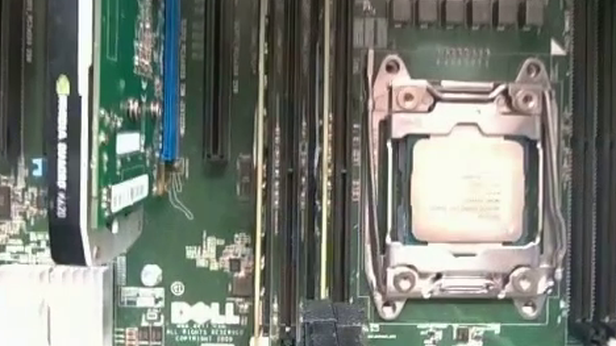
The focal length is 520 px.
How broad is the square processor socket at (466, 179)?
Answer: 4 cm.
